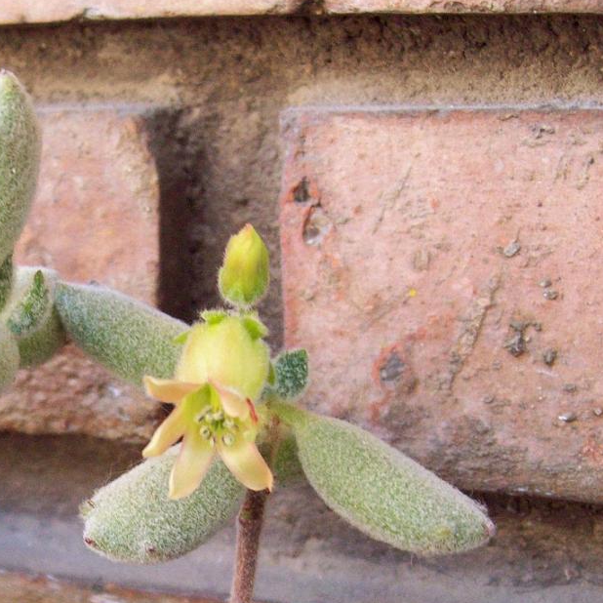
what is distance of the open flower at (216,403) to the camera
31.9 centimetres.
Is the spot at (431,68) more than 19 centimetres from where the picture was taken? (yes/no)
Yes.
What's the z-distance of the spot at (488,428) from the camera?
38.1 centimetres.
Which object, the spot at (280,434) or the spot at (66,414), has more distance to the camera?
The spot at (66,414).
